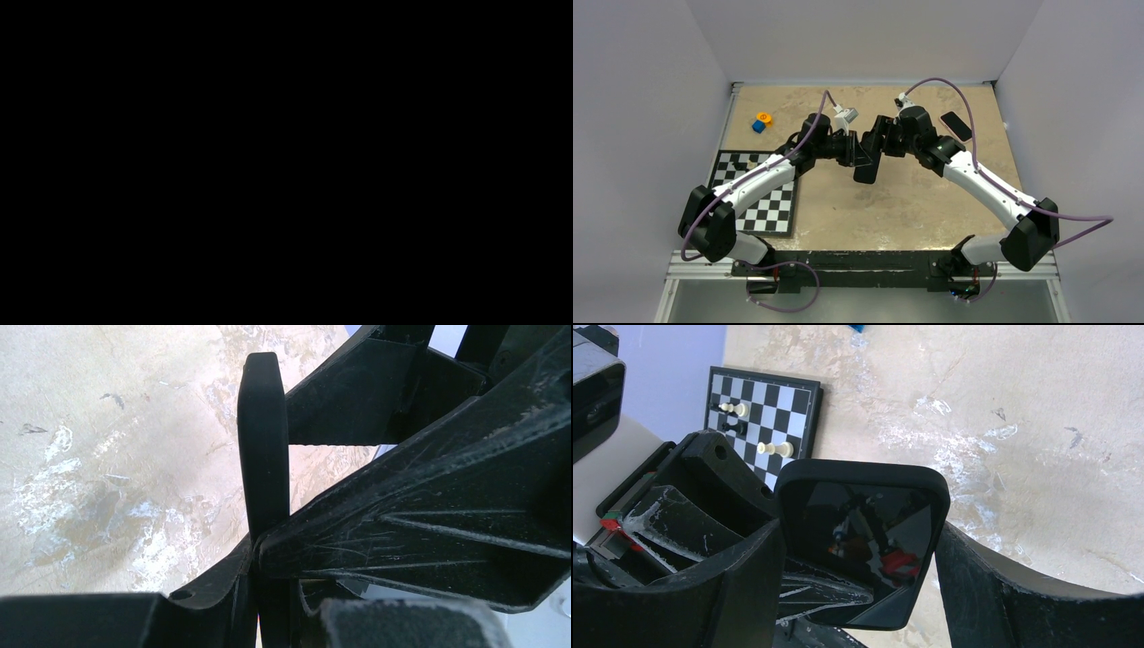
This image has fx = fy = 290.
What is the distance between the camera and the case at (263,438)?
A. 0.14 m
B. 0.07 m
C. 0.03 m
B
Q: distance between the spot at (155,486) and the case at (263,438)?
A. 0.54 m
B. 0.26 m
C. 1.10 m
B
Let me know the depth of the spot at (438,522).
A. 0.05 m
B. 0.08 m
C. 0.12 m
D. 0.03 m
B
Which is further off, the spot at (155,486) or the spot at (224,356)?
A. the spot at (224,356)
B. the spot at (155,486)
A
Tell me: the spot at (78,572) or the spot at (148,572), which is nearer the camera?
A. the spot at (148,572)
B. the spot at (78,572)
B
